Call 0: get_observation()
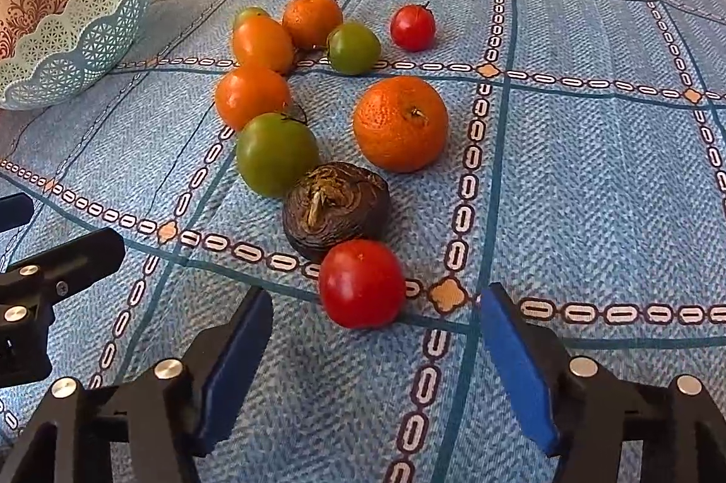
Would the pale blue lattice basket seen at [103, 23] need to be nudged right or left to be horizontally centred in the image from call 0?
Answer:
Right.
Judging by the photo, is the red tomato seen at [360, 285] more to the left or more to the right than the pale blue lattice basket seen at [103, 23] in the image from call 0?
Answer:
Right.
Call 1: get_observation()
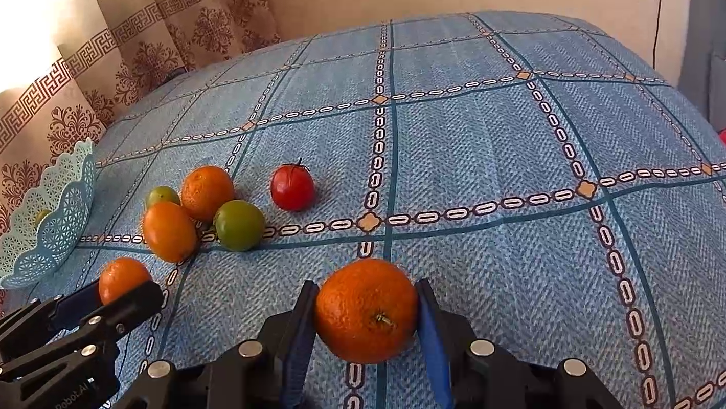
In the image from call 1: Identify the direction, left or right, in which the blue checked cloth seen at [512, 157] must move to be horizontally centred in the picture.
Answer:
Left.
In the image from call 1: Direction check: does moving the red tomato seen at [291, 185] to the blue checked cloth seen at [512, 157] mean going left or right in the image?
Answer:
Right.
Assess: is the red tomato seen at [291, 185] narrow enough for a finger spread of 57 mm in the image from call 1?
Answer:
Yes.
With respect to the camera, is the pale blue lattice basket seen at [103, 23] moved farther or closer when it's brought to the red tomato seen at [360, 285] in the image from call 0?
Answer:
Closer.
